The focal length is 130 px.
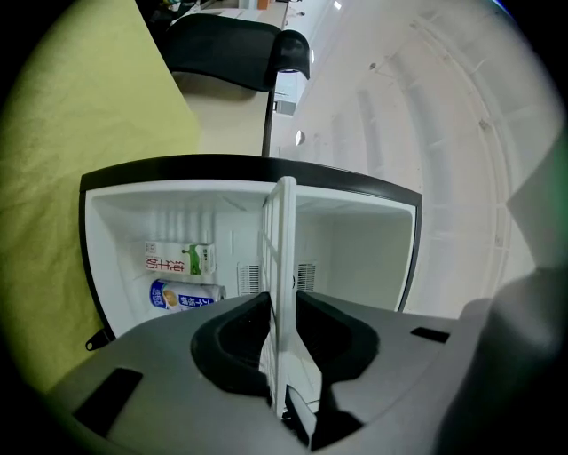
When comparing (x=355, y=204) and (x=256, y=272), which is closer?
(x=355, y=204)

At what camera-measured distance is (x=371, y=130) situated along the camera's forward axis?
7.397 feet

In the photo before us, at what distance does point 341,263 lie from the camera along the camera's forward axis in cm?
29.5

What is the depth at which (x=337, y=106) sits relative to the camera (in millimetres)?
2542

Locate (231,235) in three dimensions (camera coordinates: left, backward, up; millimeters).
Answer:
(124, -294, -22)

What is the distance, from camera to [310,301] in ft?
0.274

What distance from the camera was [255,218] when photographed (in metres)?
0.302

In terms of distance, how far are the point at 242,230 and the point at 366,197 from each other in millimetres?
255

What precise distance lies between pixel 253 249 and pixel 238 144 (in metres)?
0.401

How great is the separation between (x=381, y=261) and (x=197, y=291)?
0.300m

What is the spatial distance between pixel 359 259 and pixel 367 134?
3434 mm

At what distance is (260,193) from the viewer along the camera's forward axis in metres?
0.105

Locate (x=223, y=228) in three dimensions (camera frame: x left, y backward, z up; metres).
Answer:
(0.141, -0.288, -0.006)

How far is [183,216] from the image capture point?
0.261 m

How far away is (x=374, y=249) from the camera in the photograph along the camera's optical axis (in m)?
0.208

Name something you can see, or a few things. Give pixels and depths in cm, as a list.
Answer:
- green-and-white carton [181,259]: 17.0 cm
- blue can [185,295]: 16.8 cm

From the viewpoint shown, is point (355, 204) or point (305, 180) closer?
point (305, 180)

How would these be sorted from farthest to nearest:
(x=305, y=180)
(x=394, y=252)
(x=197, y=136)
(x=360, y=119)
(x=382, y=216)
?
(x=360, y=119), (x=197, y=136), (x=382, y=216), (x=394, y=252), (x=305, y=180)
